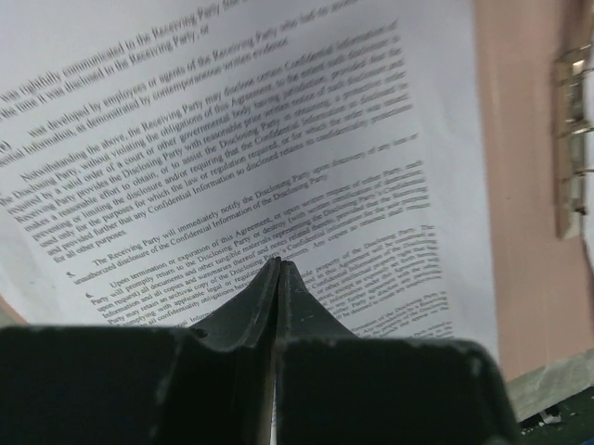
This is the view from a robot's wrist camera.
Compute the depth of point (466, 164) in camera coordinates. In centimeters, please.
Roughly 16.7 cm from the viewpoint.
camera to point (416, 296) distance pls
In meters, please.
That's 0.198 m.
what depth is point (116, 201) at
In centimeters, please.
Looks like 14.5 cm.
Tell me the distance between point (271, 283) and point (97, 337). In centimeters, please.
About 8.0 cm.
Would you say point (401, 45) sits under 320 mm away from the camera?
Yes.
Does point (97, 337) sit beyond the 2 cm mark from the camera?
Yes.
